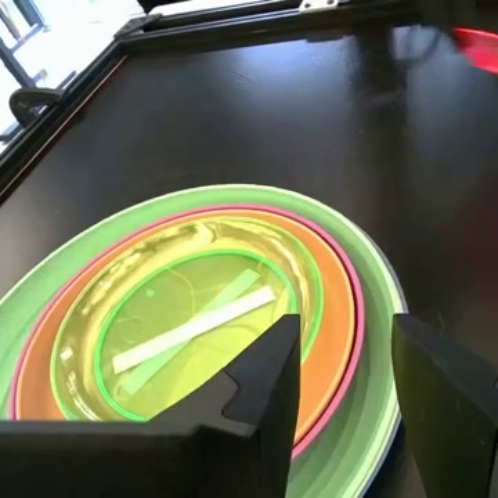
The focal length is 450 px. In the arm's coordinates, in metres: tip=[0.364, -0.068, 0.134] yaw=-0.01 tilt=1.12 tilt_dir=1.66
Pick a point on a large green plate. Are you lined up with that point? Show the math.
Large green plate: pixel (334, 469)
Where the gripper would land if lowered straight down: (375, 465)
Error right in the image ≈ -0.018 m
Error up in the image ≈ 0.002 m
Image right, in the arm's axes = (cos(yaw), sin(yaw)) = (cos(-0.01), sin(-0.01)) = (1.000, -0.010)
Image up, in the arm's axes = (-sin(yaw), cos(yaw)) = (0.010, 1.000)
Move = error right × image right + error up × image up = -0.018 × (1.000, -0.010) + 0.002 × (0.010, 1.000) = (-0.018, 0.002) m
New position = tip + move = (0.364, -0.068) + (-0.018, 0.002) = (0.346, -0.066) m
Distance to move = √((-0.018)² + 0.002²) = 0.018 m
Lined up (within 0.02 m)? 0.018 < 0.02, so yes
